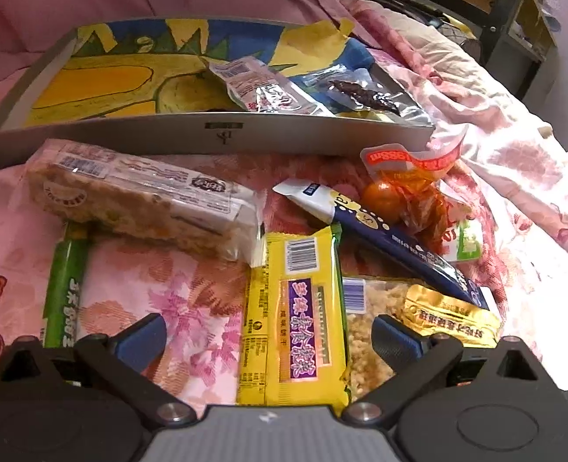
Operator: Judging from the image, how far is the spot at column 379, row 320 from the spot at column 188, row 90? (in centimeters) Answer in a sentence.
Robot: From the spot at column 379, row 320 to the spot at column 188, row 90 it is 25.6 centimetres.
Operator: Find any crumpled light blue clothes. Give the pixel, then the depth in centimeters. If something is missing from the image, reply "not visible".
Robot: not visible
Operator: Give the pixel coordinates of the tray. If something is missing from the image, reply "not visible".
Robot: column 206, row 138
